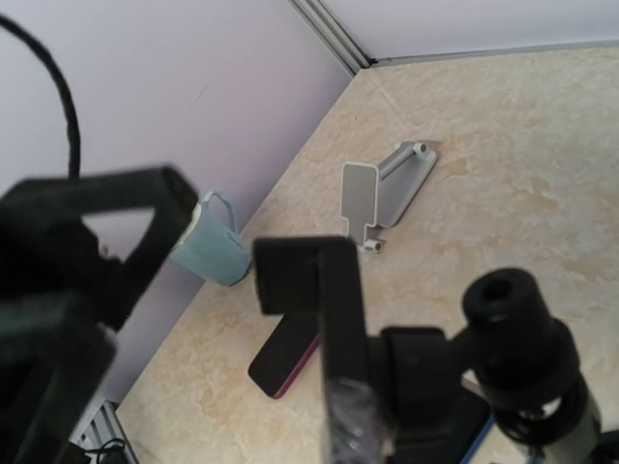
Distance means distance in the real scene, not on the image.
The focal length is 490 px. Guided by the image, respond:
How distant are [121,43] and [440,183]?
48.9cm

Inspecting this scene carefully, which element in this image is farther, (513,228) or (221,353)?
(221,353)

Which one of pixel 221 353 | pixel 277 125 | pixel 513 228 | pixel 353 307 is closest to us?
pixel 353 307

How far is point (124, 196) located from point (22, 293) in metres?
0.060

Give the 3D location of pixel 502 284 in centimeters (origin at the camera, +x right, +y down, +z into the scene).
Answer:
(4.8, 1.3, 11.4)

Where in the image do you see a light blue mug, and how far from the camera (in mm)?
(217, 247), 648 mm

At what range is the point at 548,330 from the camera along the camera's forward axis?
0.108m

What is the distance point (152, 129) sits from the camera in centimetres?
71.8

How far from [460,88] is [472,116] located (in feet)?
0.225

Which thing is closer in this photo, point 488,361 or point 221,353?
point 488,361

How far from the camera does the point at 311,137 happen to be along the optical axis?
0.810m

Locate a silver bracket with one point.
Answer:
[385,189]

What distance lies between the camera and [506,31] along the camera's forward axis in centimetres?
60.8

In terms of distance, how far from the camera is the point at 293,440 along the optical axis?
0.459 meters

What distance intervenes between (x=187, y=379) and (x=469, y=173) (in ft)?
1.448

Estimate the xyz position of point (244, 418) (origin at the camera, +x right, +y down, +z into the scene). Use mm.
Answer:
(-67, 205, 523)

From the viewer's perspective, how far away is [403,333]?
0.101 m

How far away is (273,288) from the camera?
4.72 inches

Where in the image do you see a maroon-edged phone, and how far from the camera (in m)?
[285,354], 0.528 m

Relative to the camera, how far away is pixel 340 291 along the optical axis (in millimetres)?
104
